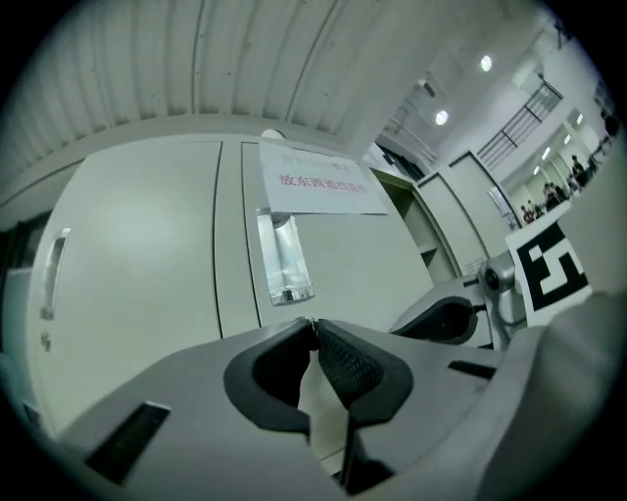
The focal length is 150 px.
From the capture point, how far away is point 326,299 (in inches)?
5.73

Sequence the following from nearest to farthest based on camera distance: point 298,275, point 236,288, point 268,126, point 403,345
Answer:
1. point 403,345
2. point 236,288
3. point 298,275
4. point 268,126

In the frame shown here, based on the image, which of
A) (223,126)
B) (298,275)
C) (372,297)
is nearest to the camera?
(298,275)

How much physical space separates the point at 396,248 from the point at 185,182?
0.31 meters

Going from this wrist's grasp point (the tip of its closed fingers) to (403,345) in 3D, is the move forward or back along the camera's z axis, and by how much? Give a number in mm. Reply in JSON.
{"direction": "back", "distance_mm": 52}

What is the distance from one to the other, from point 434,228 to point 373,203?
0.33 meters

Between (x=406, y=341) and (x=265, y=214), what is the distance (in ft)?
0.54

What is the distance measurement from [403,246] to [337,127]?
57.30 inches

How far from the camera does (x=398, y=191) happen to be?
1.517ft

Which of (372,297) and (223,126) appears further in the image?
(223,126)

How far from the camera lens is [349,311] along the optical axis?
14.9 cm

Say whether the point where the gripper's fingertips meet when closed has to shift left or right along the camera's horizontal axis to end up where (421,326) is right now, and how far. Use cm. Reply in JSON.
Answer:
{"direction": "right", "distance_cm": 10.9}

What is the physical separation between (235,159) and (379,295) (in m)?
0.27

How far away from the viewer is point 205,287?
107mm

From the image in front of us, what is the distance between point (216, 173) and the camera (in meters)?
0.16

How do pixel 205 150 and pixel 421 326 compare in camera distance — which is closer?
pixel 421 326

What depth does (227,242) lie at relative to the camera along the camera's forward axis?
131mm

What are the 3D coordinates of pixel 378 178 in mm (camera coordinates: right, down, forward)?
(188, -199, 379)

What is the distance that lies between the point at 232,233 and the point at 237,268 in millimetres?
37

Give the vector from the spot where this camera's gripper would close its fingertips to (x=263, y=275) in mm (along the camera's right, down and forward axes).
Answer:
(-53, -28, 22)

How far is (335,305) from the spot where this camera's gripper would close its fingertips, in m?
0.04

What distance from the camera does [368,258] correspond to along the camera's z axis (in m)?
0.19

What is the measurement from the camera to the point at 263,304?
0.395 ft

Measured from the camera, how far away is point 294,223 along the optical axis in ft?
0.56

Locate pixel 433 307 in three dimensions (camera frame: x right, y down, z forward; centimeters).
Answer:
(12.4, 6.1, 12.1)

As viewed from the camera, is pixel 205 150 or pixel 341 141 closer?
pixel 205 150

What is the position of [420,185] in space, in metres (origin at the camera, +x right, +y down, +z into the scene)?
(0.379, -0.221, 0.430)
